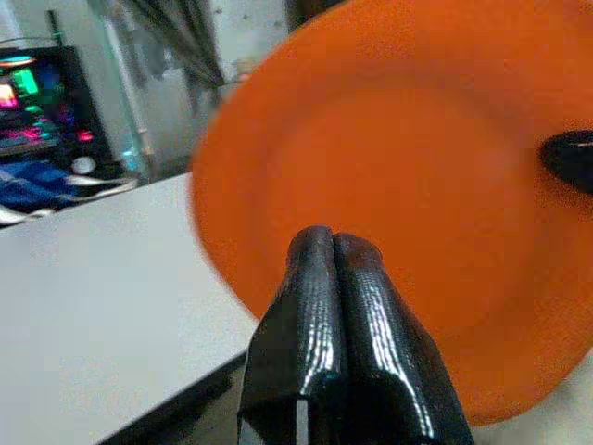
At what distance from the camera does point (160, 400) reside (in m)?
0.299

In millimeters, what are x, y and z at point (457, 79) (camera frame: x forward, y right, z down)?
(166, 69, -63)

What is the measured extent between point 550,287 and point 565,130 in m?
0.070

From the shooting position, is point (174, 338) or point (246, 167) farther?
point (174, 338)

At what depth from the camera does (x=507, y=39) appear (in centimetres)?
15.2

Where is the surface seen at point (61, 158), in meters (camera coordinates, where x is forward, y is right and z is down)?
(1.050, -0.676, -0.175)

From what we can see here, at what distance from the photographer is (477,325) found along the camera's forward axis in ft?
0.587

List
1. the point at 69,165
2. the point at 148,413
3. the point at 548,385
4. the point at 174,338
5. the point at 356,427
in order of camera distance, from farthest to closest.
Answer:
1. the point at 69,165
2. the point at 174,338
3. the point at 148,413
4. the point at 548,385
5. the point at 356,427

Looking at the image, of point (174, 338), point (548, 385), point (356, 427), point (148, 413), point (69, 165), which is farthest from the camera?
point (69, 165)

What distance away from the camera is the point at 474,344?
177 millimetres

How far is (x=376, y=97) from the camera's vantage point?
0.175m

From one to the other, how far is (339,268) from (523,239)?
5.40 inches

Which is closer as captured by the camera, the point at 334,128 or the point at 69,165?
the point at 334,128

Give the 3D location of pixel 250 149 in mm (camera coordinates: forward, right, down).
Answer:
(176, -24, -33)

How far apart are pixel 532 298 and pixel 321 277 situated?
146mm

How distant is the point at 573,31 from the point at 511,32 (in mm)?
21

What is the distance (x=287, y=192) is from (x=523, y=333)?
127 millimetres

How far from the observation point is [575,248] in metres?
0.165

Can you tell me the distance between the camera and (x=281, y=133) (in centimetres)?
17.8

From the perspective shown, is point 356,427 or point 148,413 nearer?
point 356,427

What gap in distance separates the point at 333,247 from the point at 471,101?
0.402 ft

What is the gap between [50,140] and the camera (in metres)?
1.097

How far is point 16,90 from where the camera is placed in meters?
1.121
